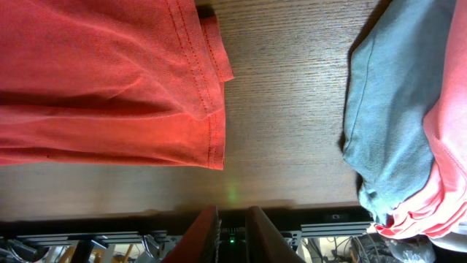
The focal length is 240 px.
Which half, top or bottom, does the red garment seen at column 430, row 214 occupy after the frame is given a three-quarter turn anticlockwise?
bottom
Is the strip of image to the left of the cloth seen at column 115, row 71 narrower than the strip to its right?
yes
